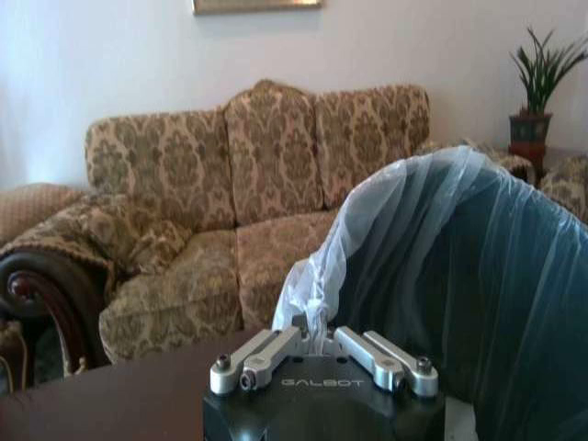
The spot at (209, 213) is more remote from the camera than the spot at (382, 290) by 141 centimetres.
The spot at (294, 235) is more remote from the camera than the spot at (57, 234) by 33 centimetres.
The spot at (315, 215) is more remote from the camera than the spot at (185, 288) by 56 centimetres.
Seen from the camera, the spot at (149, 250) lies at a depth of 131 centimetres.
From the spot at (149, 250) to the spot at (209, 213) it is 43 centimetres.
The estimated distance from the spot at (382, 290) to the spot at (315, 215) is 147 centimetres.
